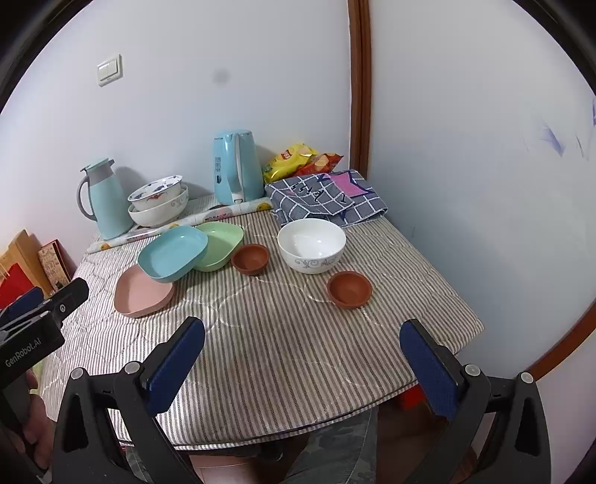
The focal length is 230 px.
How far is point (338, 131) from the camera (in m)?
0.736
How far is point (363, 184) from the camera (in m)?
0.599
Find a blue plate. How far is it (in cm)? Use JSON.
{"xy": [177, 251], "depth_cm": 42.1}
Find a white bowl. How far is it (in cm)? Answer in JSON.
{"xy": [311, 246], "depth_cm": 45.5}
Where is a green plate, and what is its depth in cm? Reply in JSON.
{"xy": [224, 236], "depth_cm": 51.0}
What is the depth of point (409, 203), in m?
0.627
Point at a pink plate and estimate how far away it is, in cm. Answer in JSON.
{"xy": [139, 296], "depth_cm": 37.1}
